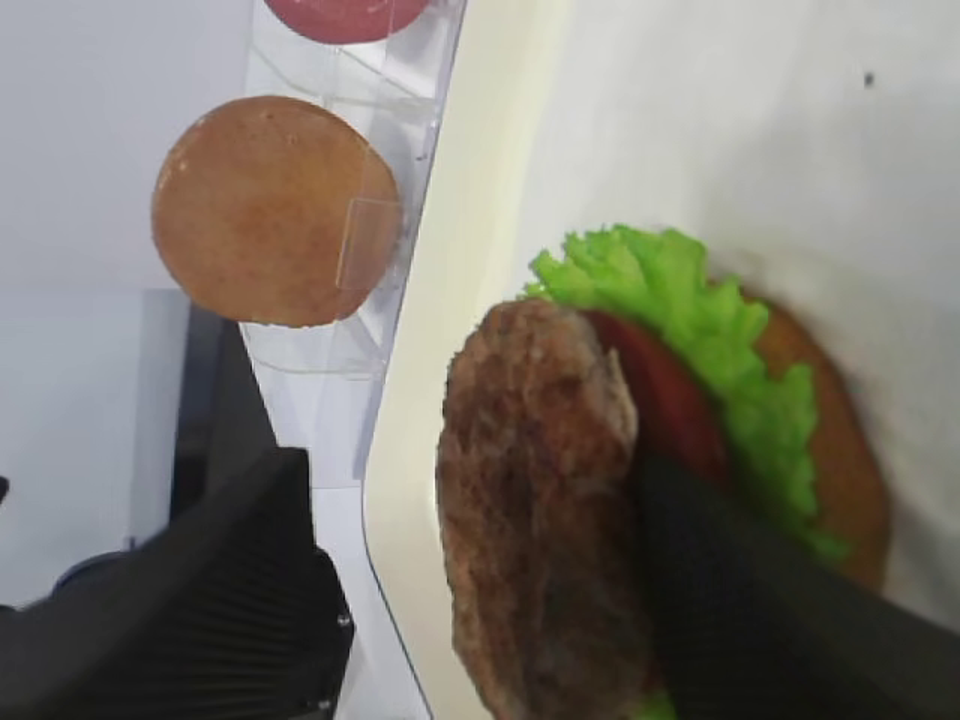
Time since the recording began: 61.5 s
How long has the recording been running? The recording has been running for 61.5 seconds.
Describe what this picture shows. Dark gripper fingers are around a browned patty above a bun with lettuce and a red slice on a pale surface, with another round bun piece by a clear plastic holder to the left.
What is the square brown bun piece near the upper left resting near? The brown bun piece near the upper left is round, not square, and it is by a clear plastic holder.
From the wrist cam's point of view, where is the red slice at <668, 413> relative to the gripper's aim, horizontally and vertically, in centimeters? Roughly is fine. Right: 3 centimeters, up: 1 centimeter
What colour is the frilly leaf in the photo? Bright green
